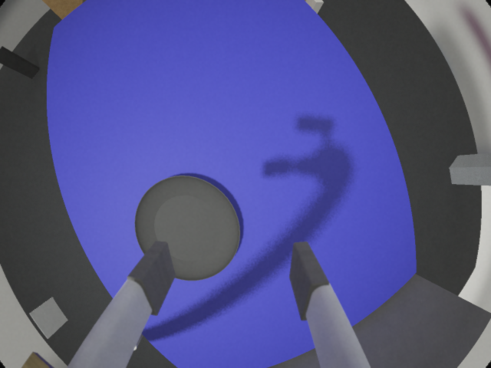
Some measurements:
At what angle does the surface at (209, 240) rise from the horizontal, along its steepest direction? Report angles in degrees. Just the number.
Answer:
0
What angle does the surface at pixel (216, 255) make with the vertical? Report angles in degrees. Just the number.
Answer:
70
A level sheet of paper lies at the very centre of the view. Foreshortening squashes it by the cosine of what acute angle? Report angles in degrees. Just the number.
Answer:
5
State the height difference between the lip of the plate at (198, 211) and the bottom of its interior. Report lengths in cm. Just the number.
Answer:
2
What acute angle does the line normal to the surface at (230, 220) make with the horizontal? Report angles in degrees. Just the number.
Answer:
64
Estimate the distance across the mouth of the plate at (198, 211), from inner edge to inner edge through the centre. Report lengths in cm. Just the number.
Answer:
20
